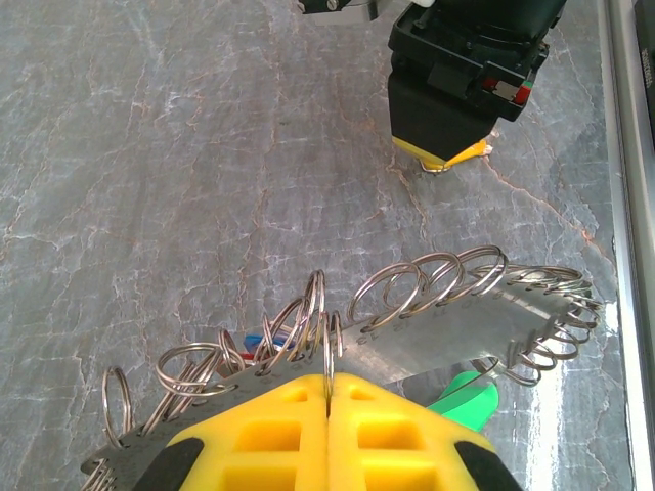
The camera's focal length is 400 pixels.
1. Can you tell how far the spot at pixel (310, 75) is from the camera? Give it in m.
That's 0.338 metres.
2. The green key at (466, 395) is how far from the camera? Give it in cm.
Estimated at 18.0 centimetres.
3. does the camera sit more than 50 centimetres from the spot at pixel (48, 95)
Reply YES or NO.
NO
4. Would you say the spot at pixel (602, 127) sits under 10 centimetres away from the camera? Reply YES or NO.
NO
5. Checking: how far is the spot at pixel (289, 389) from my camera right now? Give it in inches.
The depth is 3.2 inches.
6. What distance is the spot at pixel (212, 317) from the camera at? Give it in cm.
23.3 centimetres or so.
